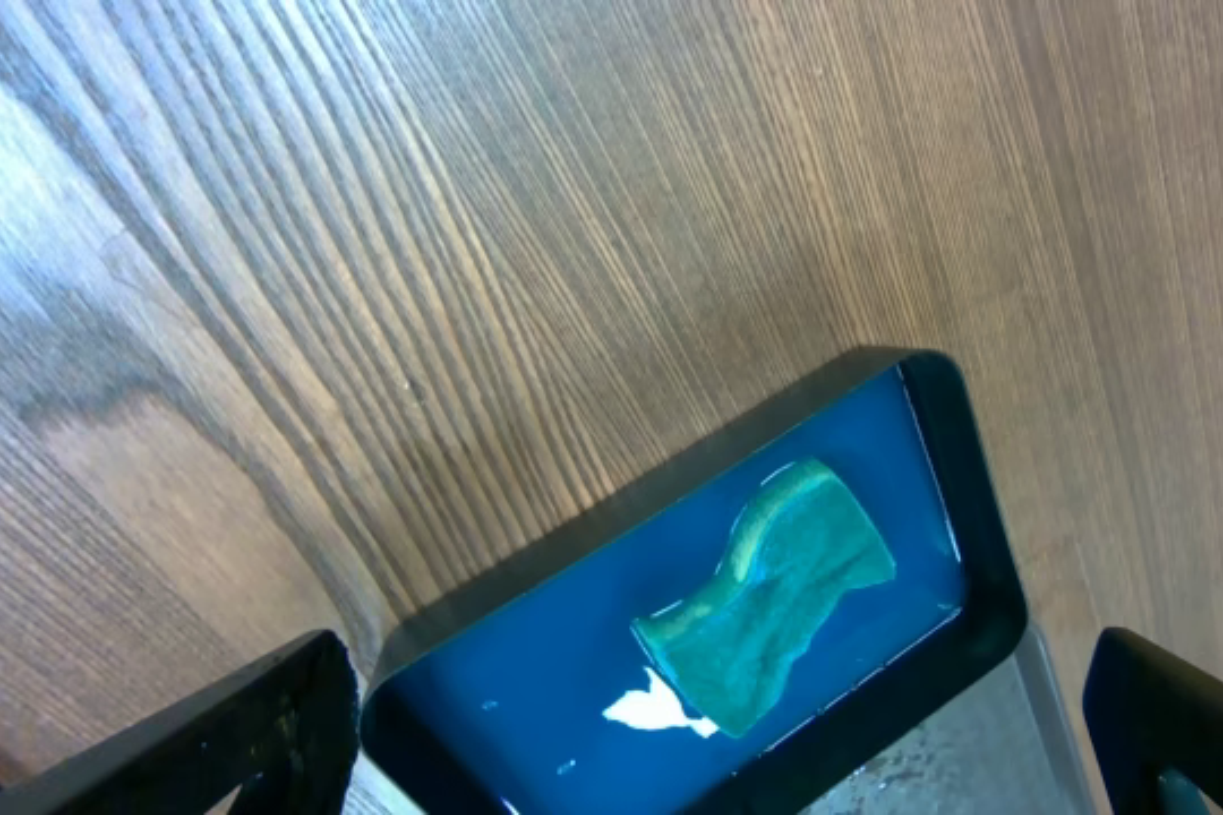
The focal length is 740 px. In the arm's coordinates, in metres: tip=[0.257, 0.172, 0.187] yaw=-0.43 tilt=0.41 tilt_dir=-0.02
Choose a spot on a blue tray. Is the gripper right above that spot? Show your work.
Blue tray: at (970, 592)
Spot straight below the gripper: (518, 352)
Gap right in the image ≈ 0.225 m
Gap up in the image ≈ -0.148 m
Image right, in the arm's axes = (cos(yaw), sin(yaw)) = (cos(-0.43), sin(-0.43)) = (0.909, -0.417)
Image up, in the arm's axes = (-sin(yaw), cos(yaw)) = (0.417, 0.909)
Move = gap right × image right + gap up × image up = 0.225 × (0.909, -0.417) + (-0.148) × (0.417, 0.909) = (0.143, -0.228) m
Target = tip + move = (0.257, 0.172) + (0.143, -0.228) = (0.400, -0.056) m
Length of the move = √(0.143² + (-0.228)²) = 0.269 m
Lined up (within 0.02 m)? 0.269 ≥ 0.02, so no
